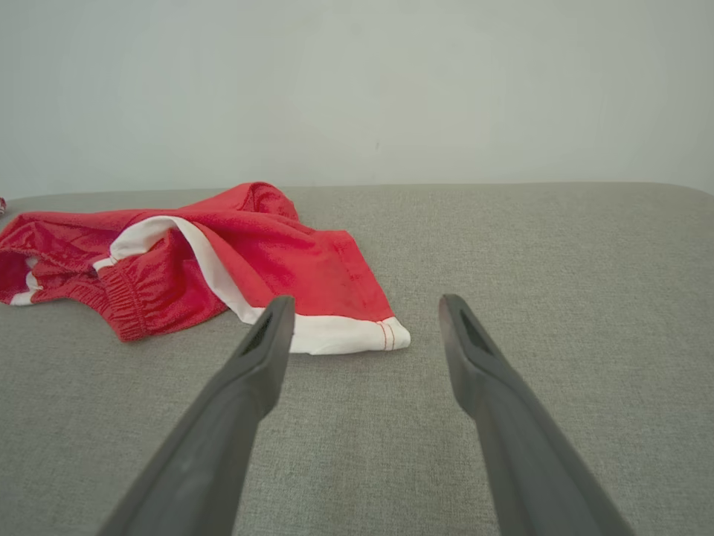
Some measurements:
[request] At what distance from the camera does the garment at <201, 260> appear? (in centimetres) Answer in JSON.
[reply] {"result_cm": 26}
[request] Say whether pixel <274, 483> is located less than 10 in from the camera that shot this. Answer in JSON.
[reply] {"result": true}
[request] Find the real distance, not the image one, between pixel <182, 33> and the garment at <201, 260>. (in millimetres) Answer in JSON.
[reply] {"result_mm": 434}
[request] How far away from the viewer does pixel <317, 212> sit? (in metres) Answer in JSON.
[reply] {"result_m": 0.39}
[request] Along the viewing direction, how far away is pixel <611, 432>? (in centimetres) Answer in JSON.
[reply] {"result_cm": 19}
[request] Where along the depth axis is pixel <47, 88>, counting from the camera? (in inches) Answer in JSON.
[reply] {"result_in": 24}
